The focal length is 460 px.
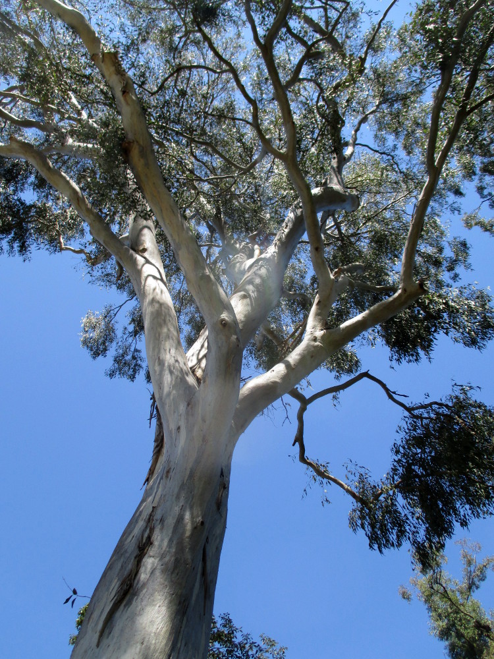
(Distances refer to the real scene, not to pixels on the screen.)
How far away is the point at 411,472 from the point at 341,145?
3.99 metres

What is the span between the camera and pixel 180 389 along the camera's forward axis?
2711 mm

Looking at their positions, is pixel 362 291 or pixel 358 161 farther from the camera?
pixel 358 161

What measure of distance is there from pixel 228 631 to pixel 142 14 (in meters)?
8.00

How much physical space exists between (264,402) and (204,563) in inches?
46.3

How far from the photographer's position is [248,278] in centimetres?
398

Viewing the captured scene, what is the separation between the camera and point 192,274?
284cm

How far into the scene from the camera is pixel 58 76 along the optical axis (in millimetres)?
5008

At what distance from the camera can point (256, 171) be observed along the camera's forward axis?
7.11m

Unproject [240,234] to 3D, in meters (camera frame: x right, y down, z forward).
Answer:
(-0.10, -1.42, 6.87)

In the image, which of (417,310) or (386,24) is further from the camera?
(386,24)

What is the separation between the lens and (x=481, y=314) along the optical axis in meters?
5.73

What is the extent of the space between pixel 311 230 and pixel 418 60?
2.35m

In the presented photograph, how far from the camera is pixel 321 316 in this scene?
12.8 ft

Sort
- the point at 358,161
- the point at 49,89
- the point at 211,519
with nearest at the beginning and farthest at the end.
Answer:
the point at 211,519 < the point at 49,89 < the point at 358,161

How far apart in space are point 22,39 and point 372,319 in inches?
204

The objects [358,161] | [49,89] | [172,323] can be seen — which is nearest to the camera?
[172,323]

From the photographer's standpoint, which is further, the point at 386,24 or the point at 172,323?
the point at 386,24

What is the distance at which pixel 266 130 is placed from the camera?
271 inches

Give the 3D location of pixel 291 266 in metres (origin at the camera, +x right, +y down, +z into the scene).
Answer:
(0.81, -1.15, 8.41)

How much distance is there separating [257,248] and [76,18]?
121 inches

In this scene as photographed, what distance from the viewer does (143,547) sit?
2.05 m

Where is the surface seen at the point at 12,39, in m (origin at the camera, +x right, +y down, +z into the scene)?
(-2.85, -3.53, 5.58)
